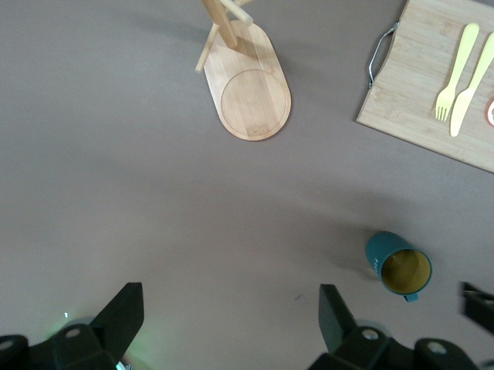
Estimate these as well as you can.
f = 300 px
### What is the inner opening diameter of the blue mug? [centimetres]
About 8 cm.

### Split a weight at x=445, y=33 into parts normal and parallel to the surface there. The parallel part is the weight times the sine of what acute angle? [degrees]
About 0 degrees.

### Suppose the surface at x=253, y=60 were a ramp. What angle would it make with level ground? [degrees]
About 1 degree.

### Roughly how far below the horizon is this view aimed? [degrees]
About 80 degrees.

